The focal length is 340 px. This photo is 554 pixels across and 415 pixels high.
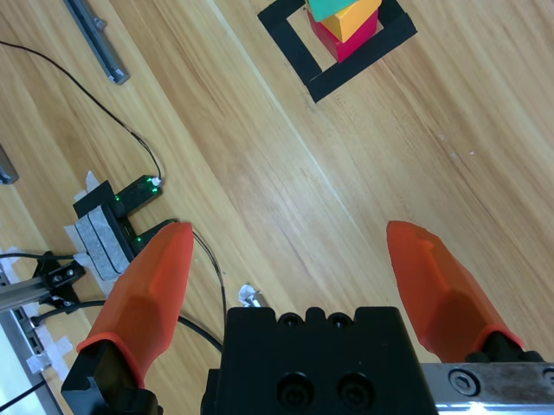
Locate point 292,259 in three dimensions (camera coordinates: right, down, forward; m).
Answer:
(0.015, 0.043, 0.325)

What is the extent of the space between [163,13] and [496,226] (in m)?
0.372

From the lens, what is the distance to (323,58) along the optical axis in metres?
0.305

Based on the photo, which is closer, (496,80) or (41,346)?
(496,80)

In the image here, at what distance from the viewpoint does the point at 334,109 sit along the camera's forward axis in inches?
12.03

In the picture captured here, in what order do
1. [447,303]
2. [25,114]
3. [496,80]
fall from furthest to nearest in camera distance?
[25,114]
[496,80]
[447,303]

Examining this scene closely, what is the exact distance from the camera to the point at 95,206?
0.374 m

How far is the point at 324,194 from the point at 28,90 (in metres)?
0.360

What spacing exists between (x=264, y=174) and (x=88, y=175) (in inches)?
8.01

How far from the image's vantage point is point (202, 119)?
33.7cm

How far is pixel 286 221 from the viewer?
323 millimetres

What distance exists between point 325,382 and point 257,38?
322mm

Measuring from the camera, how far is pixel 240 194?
0.333m

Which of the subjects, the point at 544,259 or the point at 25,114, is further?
the point at 25,114

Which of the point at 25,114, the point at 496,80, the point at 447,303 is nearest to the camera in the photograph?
the point at 447,303

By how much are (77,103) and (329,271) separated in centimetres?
32.7

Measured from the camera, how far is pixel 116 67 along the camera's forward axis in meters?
0.342

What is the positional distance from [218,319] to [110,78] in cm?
27.1

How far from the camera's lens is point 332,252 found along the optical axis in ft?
1.034

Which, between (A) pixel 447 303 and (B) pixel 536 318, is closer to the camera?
(A) pixel 447 303

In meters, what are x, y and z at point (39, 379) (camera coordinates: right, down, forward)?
(-0.292, 0.202, 0.412)

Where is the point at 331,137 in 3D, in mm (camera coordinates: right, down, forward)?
(50, -71, 308)

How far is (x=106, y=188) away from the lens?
369 mm
